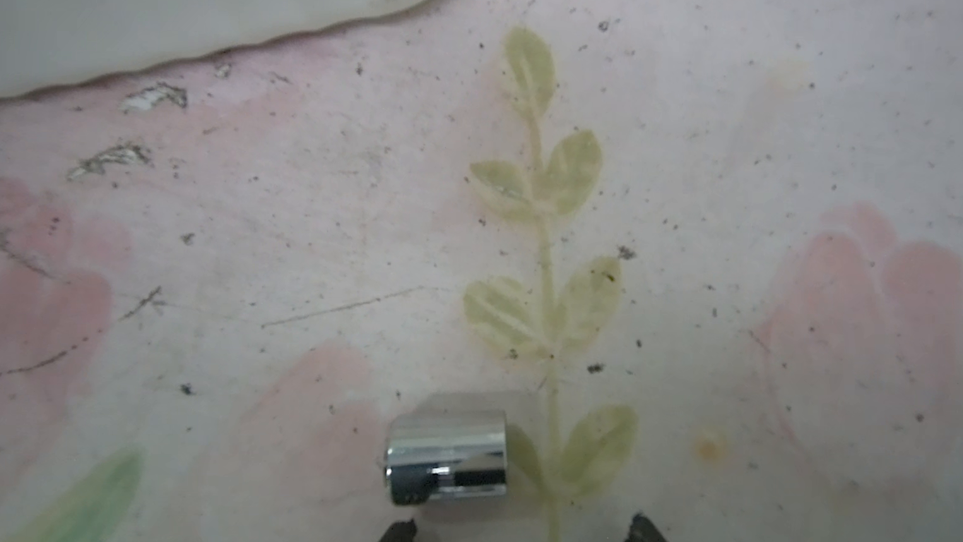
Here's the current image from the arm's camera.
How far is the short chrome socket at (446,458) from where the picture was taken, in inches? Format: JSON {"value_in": 3.8}
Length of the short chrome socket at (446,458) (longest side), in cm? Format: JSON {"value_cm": 2.8}
